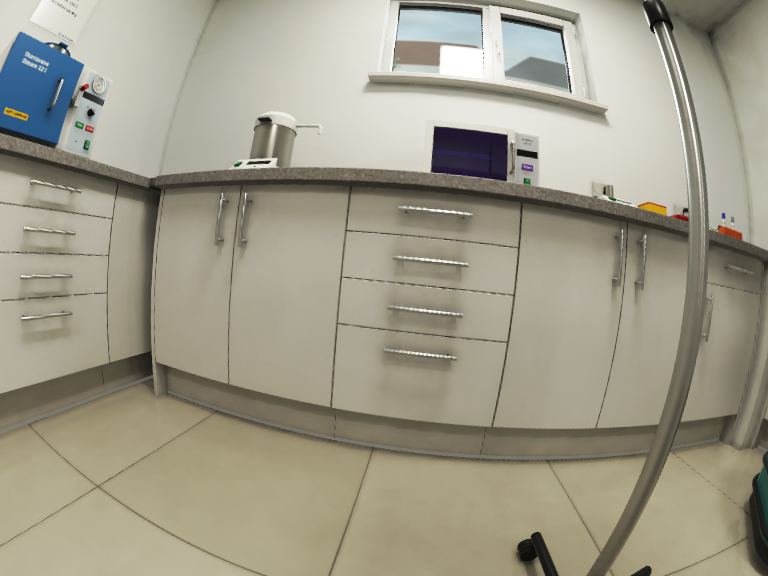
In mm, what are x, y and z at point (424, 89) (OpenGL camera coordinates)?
(192, 943, -1351)

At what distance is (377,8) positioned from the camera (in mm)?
1355

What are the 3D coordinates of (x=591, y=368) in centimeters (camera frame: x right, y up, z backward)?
(63.2, -24.5, -83.8)

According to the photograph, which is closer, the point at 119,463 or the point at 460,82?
the point at 119,463

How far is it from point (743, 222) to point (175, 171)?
11.419 feet

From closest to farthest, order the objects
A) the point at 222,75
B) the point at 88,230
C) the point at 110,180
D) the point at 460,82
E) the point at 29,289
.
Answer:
the point at 29,289 < the point at 88,230 < the point at 110,180 < the point at 460,82 < the point at 222,75

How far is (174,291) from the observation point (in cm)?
100.6

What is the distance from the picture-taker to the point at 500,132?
947 millimetres

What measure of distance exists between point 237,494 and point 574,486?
95.4cm

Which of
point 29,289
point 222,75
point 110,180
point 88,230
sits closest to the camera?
point 29,289

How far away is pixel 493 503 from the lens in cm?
71.0

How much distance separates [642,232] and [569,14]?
1552mm

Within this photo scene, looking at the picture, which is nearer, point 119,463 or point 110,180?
point 119,463

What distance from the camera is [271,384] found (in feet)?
3.174

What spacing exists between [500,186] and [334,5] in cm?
159.5

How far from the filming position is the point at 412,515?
665 millimetres

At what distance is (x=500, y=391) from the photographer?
87.8cm

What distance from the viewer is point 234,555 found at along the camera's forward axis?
44.8 cm

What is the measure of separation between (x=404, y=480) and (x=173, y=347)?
36.06 inches

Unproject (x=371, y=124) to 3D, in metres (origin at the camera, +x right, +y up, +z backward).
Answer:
(-0.058, 0.760, -1.391)

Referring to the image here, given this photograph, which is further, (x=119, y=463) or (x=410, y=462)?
(x=410, y=462)

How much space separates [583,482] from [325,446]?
2.768 ft

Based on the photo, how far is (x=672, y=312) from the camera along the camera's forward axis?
0.790 meters
